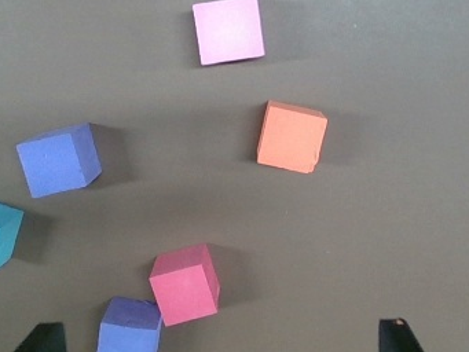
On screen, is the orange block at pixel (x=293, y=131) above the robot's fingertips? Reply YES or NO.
YES
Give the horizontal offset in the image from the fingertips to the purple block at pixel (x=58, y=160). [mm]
left: 190 mm
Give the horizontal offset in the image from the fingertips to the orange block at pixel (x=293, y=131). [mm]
right: 49 mm
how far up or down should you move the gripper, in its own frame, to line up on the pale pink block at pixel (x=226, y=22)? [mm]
up: 126 mm
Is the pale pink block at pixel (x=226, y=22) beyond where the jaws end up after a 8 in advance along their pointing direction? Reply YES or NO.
YES
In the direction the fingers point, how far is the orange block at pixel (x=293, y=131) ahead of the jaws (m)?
about 0.372 m
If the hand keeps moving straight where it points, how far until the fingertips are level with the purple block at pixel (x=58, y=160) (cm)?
about 38.0 cm
